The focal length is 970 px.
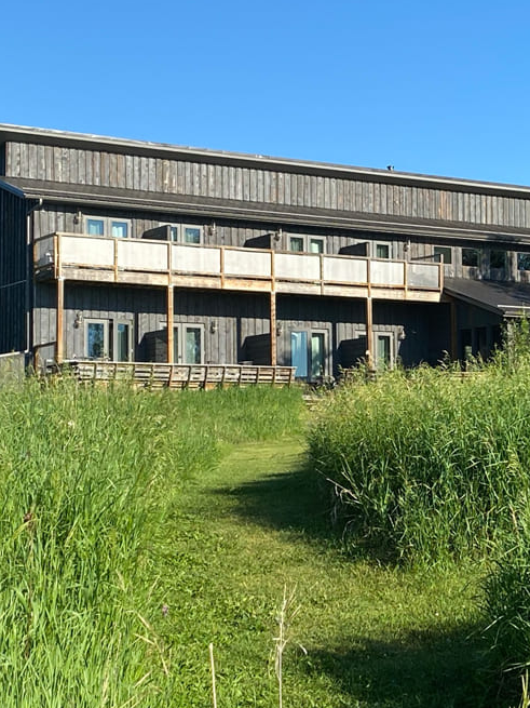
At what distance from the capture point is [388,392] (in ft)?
39.9

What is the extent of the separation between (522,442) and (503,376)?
247 cm

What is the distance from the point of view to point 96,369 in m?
24.3

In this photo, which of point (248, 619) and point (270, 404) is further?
point (270, 404)

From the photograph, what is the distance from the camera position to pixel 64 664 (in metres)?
4.12

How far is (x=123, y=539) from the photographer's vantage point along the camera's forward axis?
277 inches

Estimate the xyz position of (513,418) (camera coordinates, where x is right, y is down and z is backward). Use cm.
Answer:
(246, 64, -961)

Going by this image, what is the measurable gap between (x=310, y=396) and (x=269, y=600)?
57.4 feet

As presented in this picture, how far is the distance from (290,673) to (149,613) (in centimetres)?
123

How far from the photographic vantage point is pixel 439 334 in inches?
1305

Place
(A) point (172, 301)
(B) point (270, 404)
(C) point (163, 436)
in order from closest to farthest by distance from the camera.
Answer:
(C) point (163, 436) → (B) point (270, 404) → (A) point (172, 301)

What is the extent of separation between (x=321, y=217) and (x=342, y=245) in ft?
5.00

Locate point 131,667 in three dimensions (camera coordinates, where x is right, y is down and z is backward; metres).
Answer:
(-0.64, 1.50, -4.64)

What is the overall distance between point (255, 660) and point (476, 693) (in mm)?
1561

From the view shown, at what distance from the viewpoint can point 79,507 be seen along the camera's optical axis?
7015 millimetres

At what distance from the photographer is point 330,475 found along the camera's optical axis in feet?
36.1

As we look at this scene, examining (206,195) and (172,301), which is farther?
(206,195)

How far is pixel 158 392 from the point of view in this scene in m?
16.5

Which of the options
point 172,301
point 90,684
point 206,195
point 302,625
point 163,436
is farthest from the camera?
point 206,195

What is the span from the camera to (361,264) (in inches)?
1185

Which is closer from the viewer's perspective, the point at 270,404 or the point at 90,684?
the point at 90,684

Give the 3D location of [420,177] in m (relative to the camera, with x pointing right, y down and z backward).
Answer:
(5.65, -6.39, -35.52)

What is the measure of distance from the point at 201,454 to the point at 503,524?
22.8 feet
